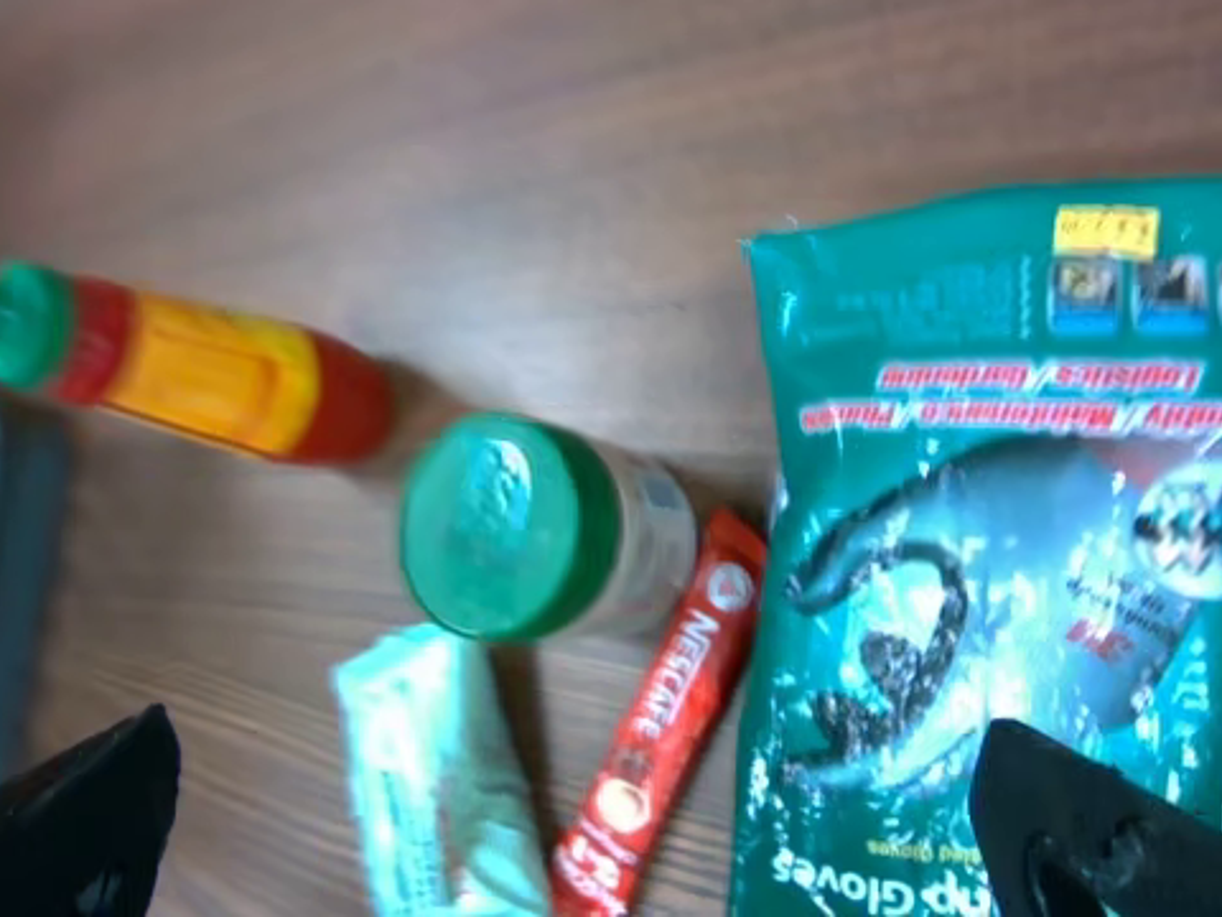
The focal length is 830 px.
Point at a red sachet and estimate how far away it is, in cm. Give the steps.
Pixel: (660, 714)
Edge pixels: (632, 708), (706, 742)
Size in pixels = sqrt((706 - 632)**2 + (742 - 708)**2) = 81 px
Real size ~ 2.6 cm
Depth = focal length * real size / size in pixels = 830 * 2.6 / 81 = 26.6 cm
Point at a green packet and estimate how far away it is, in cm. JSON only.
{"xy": [1042, 513], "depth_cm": 19.5}
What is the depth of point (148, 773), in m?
0.089
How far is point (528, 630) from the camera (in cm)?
23.4
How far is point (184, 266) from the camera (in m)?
0.493
